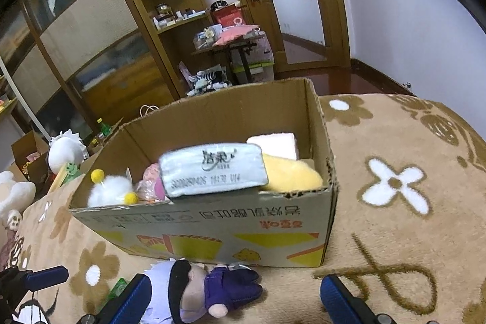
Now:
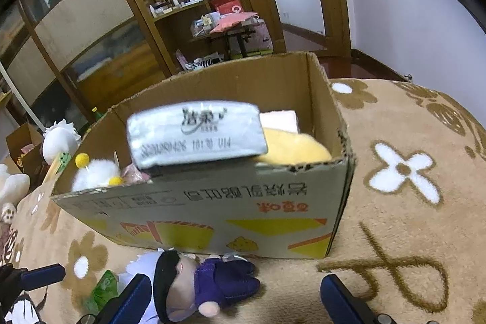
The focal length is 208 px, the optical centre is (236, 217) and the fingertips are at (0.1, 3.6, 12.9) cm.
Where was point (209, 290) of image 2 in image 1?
[217, 294]
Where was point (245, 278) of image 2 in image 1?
[249, 284]
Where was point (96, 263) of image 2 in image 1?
[108, 271]
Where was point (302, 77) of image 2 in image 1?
[300, 102]
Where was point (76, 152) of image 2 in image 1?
[90, 167]
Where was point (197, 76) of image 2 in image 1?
[204, 99]
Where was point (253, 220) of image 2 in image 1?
[256, 234]
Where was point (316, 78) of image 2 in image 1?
[312, 105]
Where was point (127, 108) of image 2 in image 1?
[139, 127]
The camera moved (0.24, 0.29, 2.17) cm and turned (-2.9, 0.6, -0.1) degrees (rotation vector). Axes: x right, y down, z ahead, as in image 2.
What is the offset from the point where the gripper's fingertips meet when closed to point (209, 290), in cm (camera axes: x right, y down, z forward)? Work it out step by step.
Same point in image 1: (217, 294)
Lens distortion: small
Without the rotation = (217, 294) rotated by (2.9, -0.6, 0.1) degrees = (215, 282)
Parallax in y = 282 - 290 = -8 px, too small to triangulate
Depth ≈ 13.4 cm
Right of the camera ≈ -1.8 cm
Down from the camera ≈ 4.9 cm
Offset = (right, down, depth) - fingertips = (-1.8, 4.9, 13.4) - (0.1, 3.6, 12.9) = (-1.9, 1.3, 0.5) cm
Between the fingers? maybe
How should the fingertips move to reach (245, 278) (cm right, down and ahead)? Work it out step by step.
Same point in image 1: (249, 284)
Lens distortion: small
Without the rotation = (249, 284) rotated by (2.9, -0.6, 0.1) degrees = (247, 273)
Parallax in y = 273 - 278 = -5 px, too small to triangulate
Depth ≈ 14.4 cm
Right of the camera ≈ 0.6 cm
Down from the camera ≈ 4.4 cm
Offset = (right, down, depth) - fingertips = (0.6, 4.4, 14.4) - (0.1, 3.6, 12.9) = (0.5, 0.8, 1.5) cm
Between the fingers? maybe
